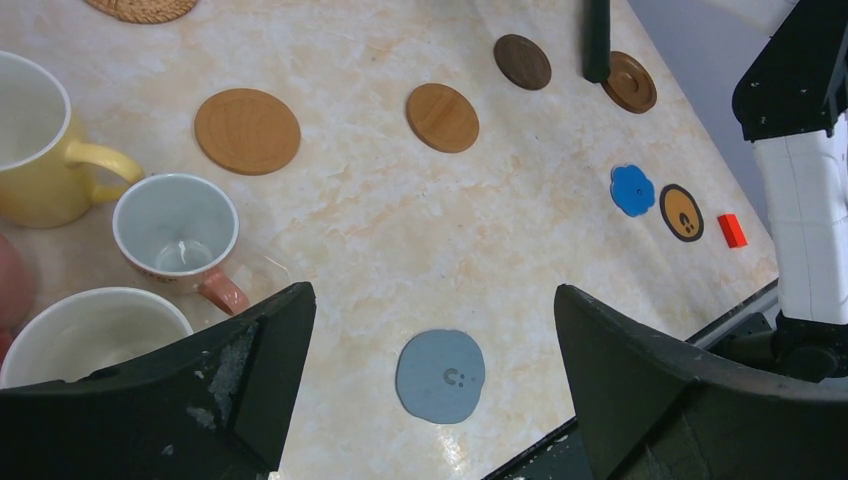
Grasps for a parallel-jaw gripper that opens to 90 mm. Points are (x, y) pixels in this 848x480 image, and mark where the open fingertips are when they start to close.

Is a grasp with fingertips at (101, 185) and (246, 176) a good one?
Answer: No

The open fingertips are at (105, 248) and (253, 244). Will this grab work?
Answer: Yes

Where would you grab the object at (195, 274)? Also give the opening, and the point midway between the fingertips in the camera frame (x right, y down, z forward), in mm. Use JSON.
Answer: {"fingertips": [[104, 257], [256, 243]], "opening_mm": 89, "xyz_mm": [-162, 6, 283]}

